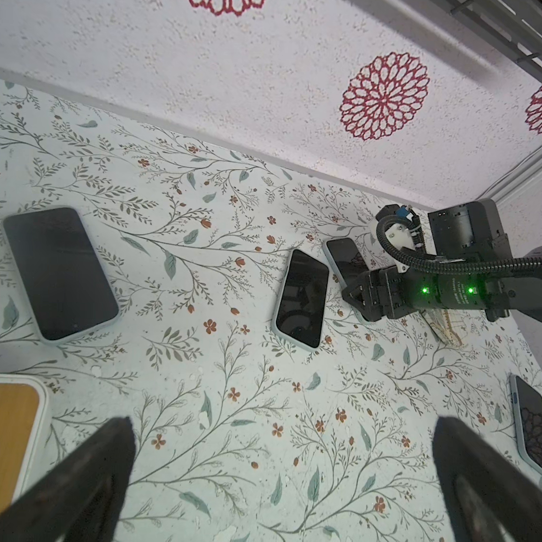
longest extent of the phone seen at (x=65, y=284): 14.4 centimeters
